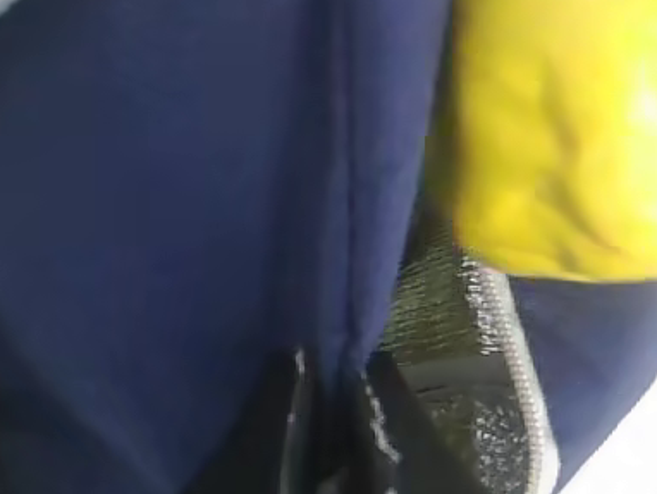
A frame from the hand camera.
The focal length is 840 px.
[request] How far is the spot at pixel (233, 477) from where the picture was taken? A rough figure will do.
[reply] 9 cm
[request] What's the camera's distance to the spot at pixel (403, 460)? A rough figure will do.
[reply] 9 cm
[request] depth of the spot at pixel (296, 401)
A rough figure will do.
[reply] 10 cm
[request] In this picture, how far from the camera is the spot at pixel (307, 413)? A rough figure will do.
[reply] 10 cm
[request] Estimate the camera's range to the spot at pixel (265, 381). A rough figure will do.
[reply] 11 cm
